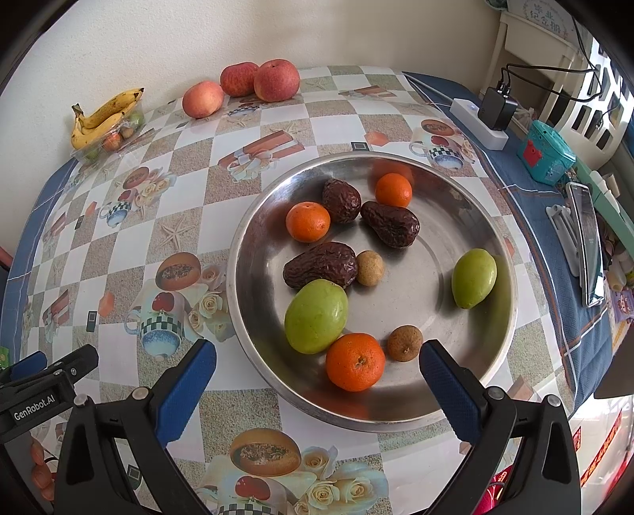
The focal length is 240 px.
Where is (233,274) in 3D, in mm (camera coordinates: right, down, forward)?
(-59, 2, 167)

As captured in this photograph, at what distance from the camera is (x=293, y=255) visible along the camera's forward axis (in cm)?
20.7

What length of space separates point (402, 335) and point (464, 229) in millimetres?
127

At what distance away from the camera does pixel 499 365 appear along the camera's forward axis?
0.129 meters

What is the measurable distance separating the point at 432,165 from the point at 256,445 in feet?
1.091

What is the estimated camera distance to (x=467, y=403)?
0.060 metres

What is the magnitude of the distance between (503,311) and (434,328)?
0.062 meters

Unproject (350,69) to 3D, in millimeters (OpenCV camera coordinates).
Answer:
(71, -410, 362)

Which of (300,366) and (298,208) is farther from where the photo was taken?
(298,208)

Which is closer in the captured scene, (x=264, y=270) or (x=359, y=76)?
(x=264, y=270)

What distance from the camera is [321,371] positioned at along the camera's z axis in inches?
6.48

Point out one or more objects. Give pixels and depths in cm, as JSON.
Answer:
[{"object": "lowest", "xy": [319, 265], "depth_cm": 17.0}, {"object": "round steel dish", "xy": [467, 206], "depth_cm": 19.3}, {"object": "small tan round fruit", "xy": [370, 268], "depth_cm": 17.9}]

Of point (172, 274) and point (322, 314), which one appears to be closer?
point (322, 314)

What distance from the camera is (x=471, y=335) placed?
0.165 metres

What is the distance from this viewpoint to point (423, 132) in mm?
267

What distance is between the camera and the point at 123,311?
19.0 cm

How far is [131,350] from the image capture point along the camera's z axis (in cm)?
17.4

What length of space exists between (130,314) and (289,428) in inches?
7.25
